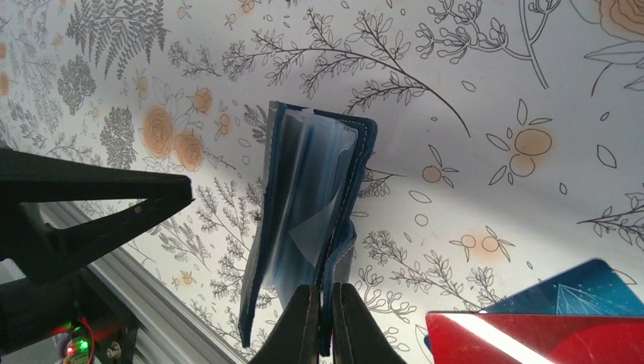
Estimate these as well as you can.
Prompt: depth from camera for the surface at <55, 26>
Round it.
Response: 13 inches

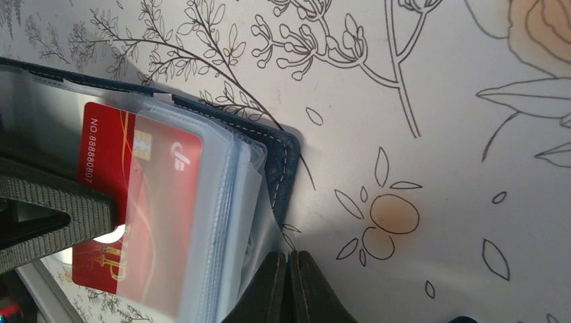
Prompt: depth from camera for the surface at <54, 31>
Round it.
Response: 6 inches

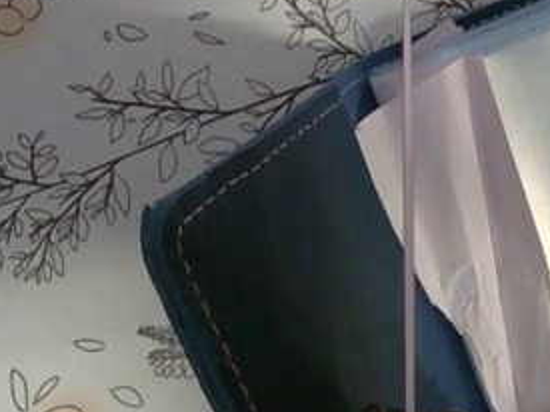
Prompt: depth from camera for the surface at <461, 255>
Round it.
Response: 7 inches

